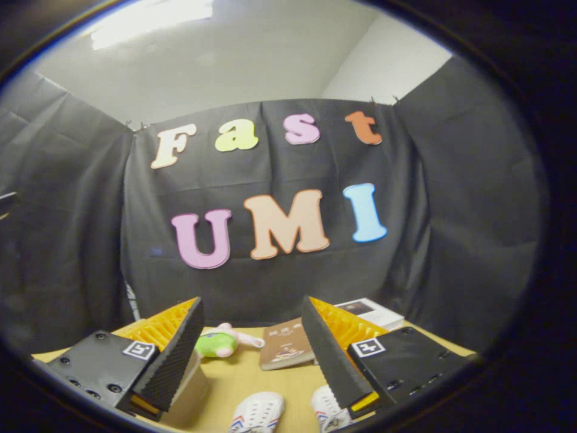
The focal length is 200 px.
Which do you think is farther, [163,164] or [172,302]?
[163,164]

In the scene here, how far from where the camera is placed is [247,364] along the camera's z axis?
40.4 centimetres

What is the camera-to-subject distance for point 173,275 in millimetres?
815

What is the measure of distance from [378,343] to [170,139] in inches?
51.74

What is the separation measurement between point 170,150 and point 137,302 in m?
1.019

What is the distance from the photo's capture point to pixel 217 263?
86.3cm

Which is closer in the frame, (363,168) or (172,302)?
(172,302)

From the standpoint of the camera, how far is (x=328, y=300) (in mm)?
854

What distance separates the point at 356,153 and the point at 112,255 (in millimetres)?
1431

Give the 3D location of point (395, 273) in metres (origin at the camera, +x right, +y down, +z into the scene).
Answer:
(0.557, 0.317, 0.864)

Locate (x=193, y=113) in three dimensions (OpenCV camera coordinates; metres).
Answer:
(-0.579, -0.778, 1.005)

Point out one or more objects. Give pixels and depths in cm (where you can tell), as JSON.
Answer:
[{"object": "brown booklet", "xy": [285, 352], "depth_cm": 42.0}, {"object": "plush toy", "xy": [219, 343], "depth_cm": 42.2}, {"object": "wooden table", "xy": [243, 379]}, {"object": "white box", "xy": [372, 313], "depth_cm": 52.8}]

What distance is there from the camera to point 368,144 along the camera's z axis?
995 millimetres

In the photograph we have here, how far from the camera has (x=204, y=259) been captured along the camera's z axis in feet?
2.822

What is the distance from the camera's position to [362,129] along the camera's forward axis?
1.011 metres

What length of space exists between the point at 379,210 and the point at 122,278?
141.2cm

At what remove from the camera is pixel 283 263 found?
882 mm
